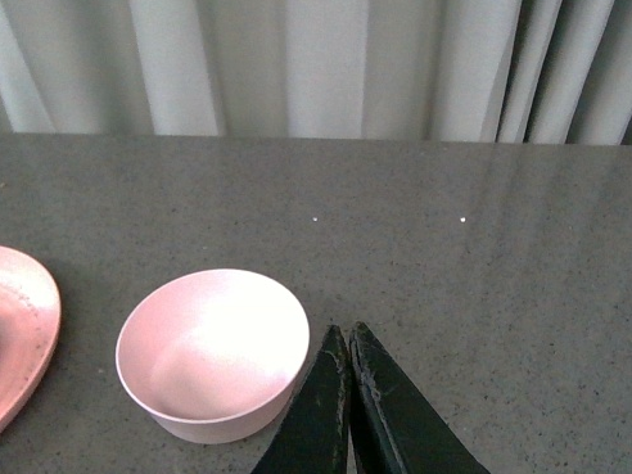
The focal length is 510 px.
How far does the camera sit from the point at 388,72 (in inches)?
23.04

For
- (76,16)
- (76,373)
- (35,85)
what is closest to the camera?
(76,373)

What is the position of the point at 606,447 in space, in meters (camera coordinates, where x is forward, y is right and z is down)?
(0.317, 0.178, 0.129)

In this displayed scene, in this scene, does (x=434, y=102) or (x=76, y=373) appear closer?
(x=76, y=373)

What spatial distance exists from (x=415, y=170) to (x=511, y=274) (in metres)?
0.19

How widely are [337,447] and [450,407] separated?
293 millimetres

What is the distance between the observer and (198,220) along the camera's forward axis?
506 mm

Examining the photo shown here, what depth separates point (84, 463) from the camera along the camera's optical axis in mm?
302

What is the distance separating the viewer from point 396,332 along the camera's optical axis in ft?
1.27

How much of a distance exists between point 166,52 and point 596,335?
52.0 cm

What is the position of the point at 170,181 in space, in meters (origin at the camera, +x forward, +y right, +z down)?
(0.566, -0.163, -0.062)

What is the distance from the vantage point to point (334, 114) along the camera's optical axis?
2.025 ft

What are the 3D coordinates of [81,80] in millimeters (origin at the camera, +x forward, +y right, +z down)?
(618, -290, -194)

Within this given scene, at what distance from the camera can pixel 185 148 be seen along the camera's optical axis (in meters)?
0.63

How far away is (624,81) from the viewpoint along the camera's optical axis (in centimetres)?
57.1

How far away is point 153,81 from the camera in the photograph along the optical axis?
61.3cm

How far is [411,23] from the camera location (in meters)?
0.55

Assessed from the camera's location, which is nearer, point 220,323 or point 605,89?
point 220,323

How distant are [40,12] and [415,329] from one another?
52.8 cm

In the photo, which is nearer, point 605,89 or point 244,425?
point 244,425

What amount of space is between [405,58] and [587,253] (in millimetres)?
285

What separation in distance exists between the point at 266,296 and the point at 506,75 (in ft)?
1.27

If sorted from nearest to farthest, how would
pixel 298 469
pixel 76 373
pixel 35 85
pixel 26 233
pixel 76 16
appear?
pixel 298 469
pixel 76 373
pixel 26 233
pixel 76 16
pixel 35 85
